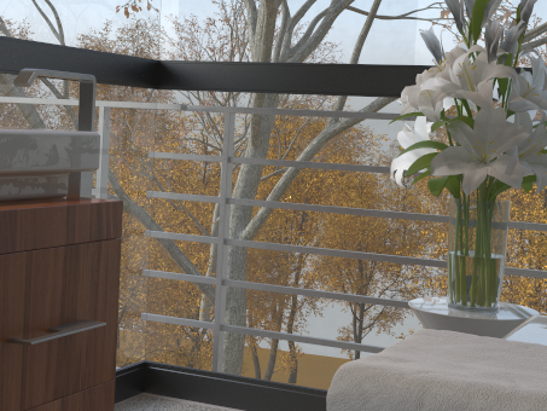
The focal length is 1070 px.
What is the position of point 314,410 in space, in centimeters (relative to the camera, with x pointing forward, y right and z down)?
(326, 12, 62)

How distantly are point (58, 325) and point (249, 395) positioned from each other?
128 centimetres

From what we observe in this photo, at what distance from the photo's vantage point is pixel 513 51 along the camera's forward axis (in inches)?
102

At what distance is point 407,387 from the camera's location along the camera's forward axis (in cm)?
113

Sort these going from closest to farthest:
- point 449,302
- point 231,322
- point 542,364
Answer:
point 542,364, point 449,302, point 231,322

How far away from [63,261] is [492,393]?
4.10 ft

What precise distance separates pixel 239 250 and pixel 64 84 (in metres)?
4.03

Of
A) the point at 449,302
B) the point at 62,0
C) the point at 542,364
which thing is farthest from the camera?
the point at 62,0

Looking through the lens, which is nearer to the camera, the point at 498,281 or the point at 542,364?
the point at 542,364

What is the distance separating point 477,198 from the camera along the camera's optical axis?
8.45ft

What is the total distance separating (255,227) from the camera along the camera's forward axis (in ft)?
53.6

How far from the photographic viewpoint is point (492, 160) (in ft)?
8.24

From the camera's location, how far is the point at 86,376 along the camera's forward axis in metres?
2.27

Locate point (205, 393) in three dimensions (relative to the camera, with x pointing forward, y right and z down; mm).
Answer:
(3404, -216, 597)

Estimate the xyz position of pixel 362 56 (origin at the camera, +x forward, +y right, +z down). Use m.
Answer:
(5.42, 0.45, -0.75)

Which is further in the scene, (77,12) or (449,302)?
(77,12)

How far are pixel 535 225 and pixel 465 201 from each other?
4288mm

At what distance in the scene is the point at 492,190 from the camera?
2.59 metres

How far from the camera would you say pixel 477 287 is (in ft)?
8.29

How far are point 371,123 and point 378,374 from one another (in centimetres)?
414

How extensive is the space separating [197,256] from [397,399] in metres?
52.0

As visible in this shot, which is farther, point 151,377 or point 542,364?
point 151,377

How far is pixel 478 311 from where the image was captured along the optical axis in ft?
8.33
